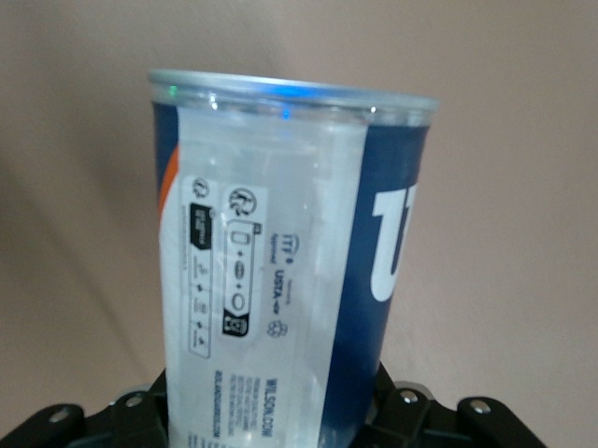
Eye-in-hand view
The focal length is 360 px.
Give me the in-plane correction for aiming the gripper at the can located at (286,270). (Unit: centimeters) Format: JSON Positive means right and down.
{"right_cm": 0.6, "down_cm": -5.7}
The can located at (286,270) — depth in centimeters? Format: JSON
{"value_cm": 8.9}
